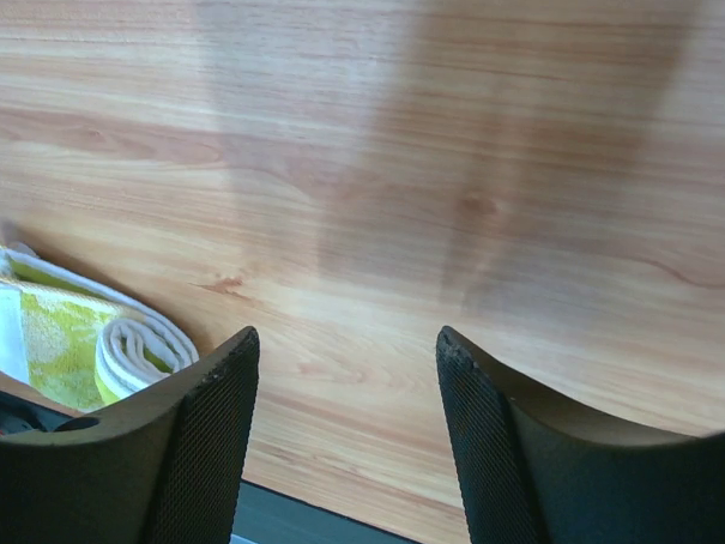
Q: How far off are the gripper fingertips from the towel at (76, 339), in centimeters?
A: About 16.5 centimeters from the towel at (76, 339).
